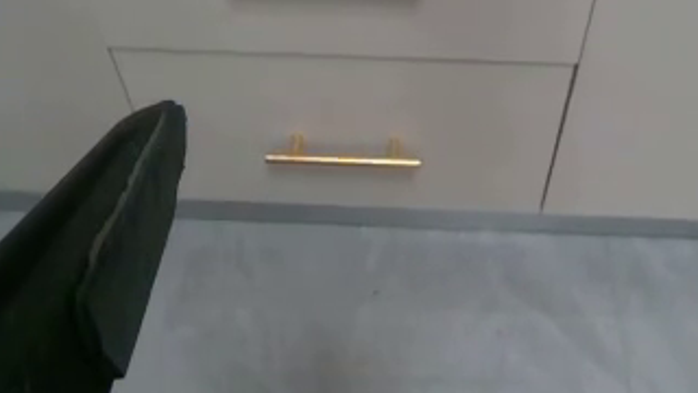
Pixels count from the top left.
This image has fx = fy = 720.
[request] Would you say the point at (446, 164) lies more than 1000 mm from where the camera is?
Options: No | Yes
[reply] No
[request] How far would I have to move to get from the point at (452, 14) to the point at (289, 164) in a straight line?
Options: 270 mm | 132 mm
[reply] 270 mm
[request] Which lies at the greater depth: the point at (452, 14) or the point at (384, 162)?
Options: the point at (452, 14) | the point at (384, 162)
[reply] the point at (384, 162)
[request] From the camera, how far is the point at (289, 164)?
Options: 771 mm | 542 mm
[reply] 771 mm
[request] How far apart, point to point, are the point at (332, 38) and the point at (446, 164)?
Options: 207 mm | 120 mm | 356 mm | 70 mm
[reply] 207 mm
[request] How far away does the point at (332, 38) sit from the point where this was shot?
Options: 164 mm | 1171 mm | 316 mm | 609 mm
[reply] 609 mm
[request] The point at (151, 55): less than 1000 mm from camera?
Options: Yes | No
[reply] Yes
